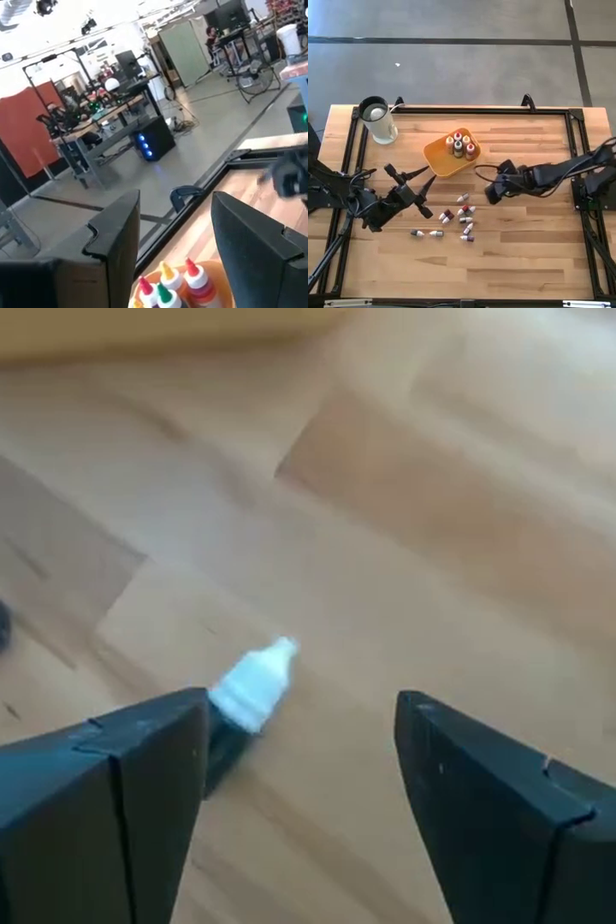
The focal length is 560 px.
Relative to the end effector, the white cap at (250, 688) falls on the left.
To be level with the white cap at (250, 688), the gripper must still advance 5 centimetres.
